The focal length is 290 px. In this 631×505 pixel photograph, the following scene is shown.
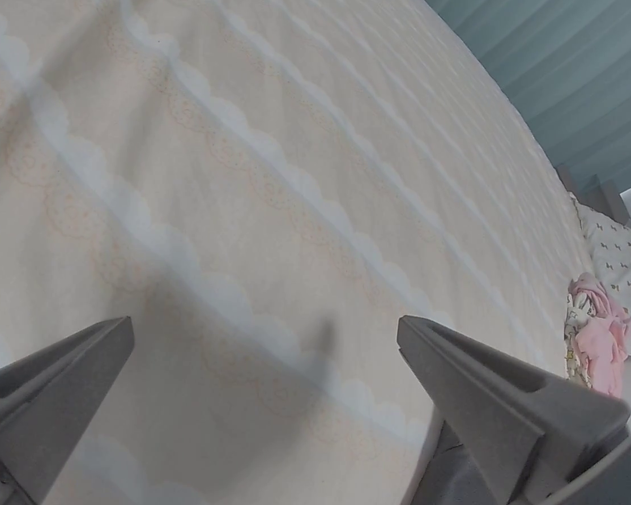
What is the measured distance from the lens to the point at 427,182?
10.13 inches

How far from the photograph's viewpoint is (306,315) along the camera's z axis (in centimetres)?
14.3

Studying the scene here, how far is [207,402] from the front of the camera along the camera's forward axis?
105mm

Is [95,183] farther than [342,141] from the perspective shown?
No

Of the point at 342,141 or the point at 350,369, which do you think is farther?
the point at 342,141

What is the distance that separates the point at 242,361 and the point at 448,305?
16.8 cm

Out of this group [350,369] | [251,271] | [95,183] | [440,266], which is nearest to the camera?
[95,183]

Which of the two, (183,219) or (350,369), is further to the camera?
(350,369)

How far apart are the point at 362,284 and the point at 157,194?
0.118 meters

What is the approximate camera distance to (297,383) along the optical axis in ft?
0.430

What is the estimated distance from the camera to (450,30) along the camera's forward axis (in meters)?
0.782

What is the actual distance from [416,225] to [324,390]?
0.140 meters

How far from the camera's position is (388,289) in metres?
0.185

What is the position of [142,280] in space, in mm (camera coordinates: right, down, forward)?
(-63, 13, 99)

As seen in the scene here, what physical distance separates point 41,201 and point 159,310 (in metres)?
0.061

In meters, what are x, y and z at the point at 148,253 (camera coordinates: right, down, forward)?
(-0.064, 0.003, 0.103)

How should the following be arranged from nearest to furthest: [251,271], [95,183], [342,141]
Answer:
[95,183] < [251,271] < [342,141]

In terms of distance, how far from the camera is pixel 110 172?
97 mm

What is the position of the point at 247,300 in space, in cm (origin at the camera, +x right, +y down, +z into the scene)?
(-2.9, 2.1, 12.6)

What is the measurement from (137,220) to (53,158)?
0.044 meters

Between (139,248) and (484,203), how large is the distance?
1.196 feet

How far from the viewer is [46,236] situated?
0.079 metres

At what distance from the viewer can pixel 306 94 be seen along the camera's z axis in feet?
0.619
